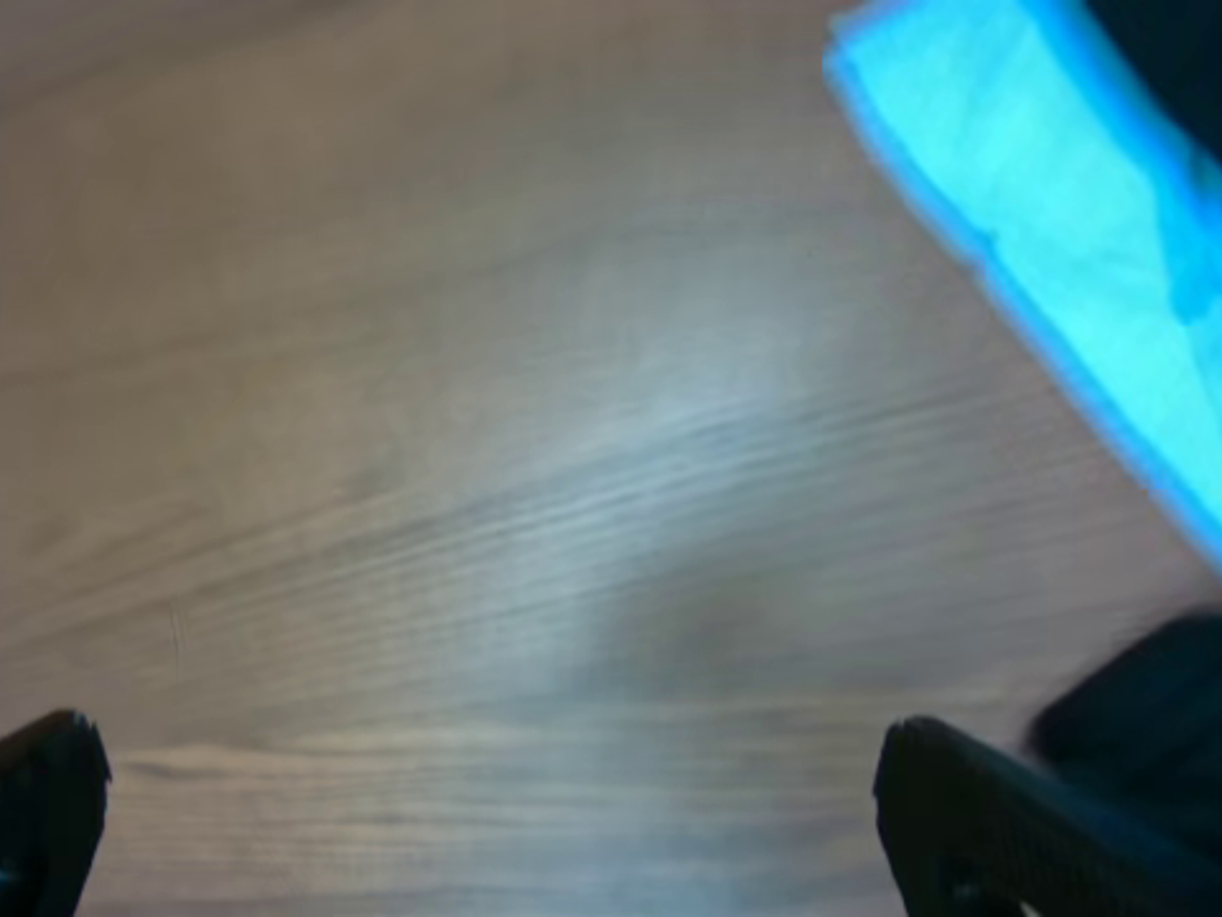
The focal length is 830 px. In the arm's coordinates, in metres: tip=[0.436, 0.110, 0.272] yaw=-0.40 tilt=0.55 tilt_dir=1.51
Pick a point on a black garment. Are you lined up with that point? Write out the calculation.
Black garment: at (1218, 52)
Where the gripper would land: (617, 589)
Offset right in the image ≈ 0.237 m
Offset up in the image ≈ 0.215 m
Image right, in the arm's axes = (cos(yaw), sin(yaw)) = (cos(-0.40), sin(-0.40)) = (0.921, -0.389)
Image up, in the arm's axes = (-sin(yaw), cos(yaw)) = (0.389, 0.921)
Move = offset right · image right + offset up · image up = 0.237 · (0.921, -0.389) + 0.215 · (0.389, 0.921) = (0.302, 0.106) m
Target = tip + move = (0.436, 0.110) + (0.302, 0.106) = (0.738, 0.216) m
Length of the move = √(0.302² + 0.106²) = 0.320 m
Lined up (within 0.02 m)? 0.320 ≥ 0.02, so no
